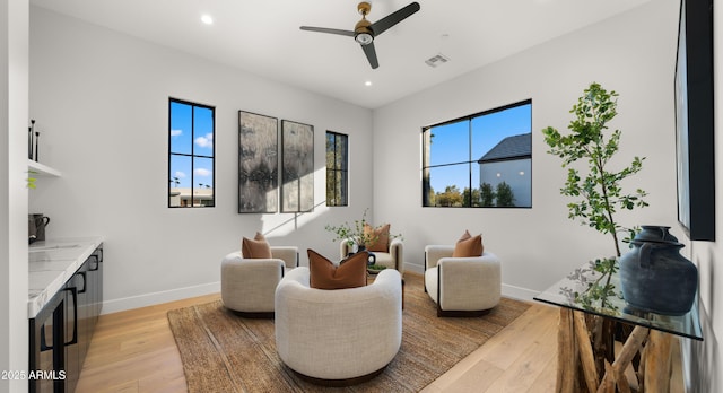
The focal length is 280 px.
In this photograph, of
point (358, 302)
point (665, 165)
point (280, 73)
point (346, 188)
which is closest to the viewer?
point (358, 302)

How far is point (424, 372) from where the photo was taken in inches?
76.8

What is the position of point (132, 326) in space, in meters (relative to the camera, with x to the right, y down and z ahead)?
(-2.19, 1.25, 2.65)

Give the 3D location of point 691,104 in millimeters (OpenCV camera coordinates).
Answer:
(1116, -311, 937)

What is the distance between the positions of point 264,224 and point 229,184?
74cm

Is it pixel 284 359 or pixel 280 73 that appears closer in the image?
pixel 284 359

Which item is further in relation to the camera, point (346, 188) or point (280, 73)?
point (346, 188)

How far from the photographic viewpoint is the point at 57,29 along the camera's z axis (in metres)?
2.75

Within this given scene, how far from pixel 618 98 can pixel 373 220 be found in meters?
3.83

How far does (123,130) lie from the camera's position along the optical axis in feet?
10.1

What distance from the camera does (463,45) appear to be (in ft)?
10.8

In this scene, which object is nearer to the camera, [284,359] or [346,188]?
[284,359]

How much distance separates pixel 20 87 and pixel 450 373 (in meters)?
2.59

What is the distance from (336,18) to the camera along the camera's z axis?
280cm

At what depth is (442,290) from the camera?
2.79 m

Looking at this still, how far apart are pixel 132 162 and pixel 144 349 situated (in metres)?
2.01

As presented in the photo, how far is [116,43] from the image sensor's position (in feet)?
9.94

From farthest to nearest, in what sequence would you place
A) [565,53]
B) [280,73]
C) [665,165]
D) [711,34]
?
[280,73]
[565,53]
[665,165]
[711,34]

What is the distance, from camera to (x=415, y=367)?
2.00m

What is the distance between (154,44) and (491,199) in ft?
15.2

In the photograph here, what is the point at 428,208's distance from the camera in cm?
449

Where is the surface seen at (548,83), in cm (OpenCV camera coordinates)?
(216, -131, 321)

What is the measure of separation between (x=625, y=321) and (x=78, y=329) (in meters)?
2.93
